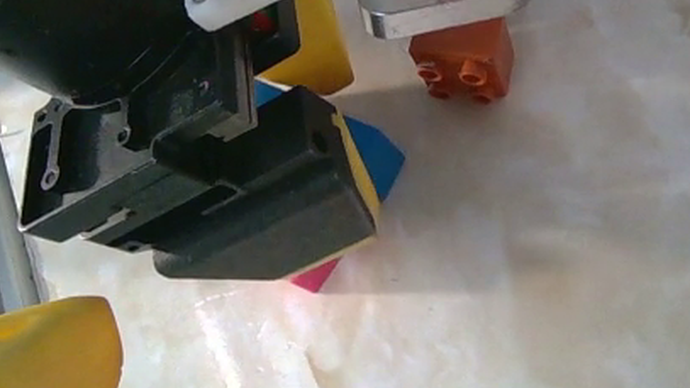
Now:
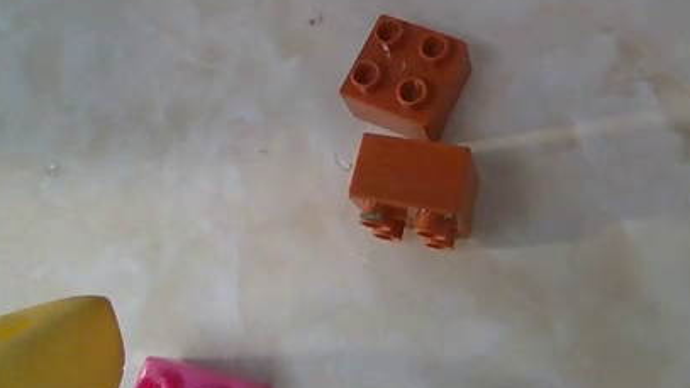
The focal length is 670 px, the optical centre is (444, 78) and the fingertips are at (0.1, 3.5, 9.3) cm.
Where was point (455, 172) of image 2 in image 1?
[492, 32]
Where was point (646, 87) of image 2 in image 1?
out of view
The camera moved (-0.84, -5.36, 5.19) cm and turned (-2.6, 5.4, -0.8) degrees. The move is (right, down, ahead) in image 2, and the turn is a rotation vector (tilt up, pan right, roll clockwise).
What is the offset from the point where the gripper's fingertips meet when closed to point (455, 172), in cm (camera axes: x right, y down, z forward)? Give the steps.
Match in image 1: (492, 32)
Lens distortion: small
Without the rotation = (492, 32) rotated by (2.6, -5.4, 0.8) degrees = (430, 2)
Shift in y = 2 - 172 = -170 px
Pixels from centre = 2 - 78 = -76 px
Depth = (focal length * move down - pixels from centre * move ahead) / shift = (670 * (-5.36) - (-76) * 5.19) / (-170) = (-3591.2 - (-394.44)) / (-170) = -3196.76 / (-170) = 18.8 cm
Right of the camera = (x - centre x) * depth / focal length = (455 - 444) * 18.8 / 670 = 0.3 cm
Down from the camera = (y - centre y) * depth / focal length = (172 - 78) * 18.8 / 670 = 2.6 cm
Offset = (right, down, depth) - fingertips = (0.3, 2.6, 18.8) - (0.1, 3.5, 9.3) = (0.2, -0.9, 9.5) cm
If I closed now, would that point be between the fingertips? no
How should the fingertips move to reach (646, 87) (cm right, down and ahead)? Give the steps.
Match in image 1: out of view, so can't triangulate
Depth by eye ≈ 21.9 cm
Right of the camera = (x - centre x) * depth / focal length = (646 - 444) * 21.9 / 670 = 6.6 cm
Down from the camera = (y - centre y) * depth / focal length = (87 - 78) * 21.9 / 670 = 0.3 cm
Offset = (right, down, depth) - fingertips = (6.6, 0.3, 21.9) - (0.1, 3.5, 9.3) = (6.5, -3.2, 12.6) cm
If I closed now, would that point be between the fingertips? no
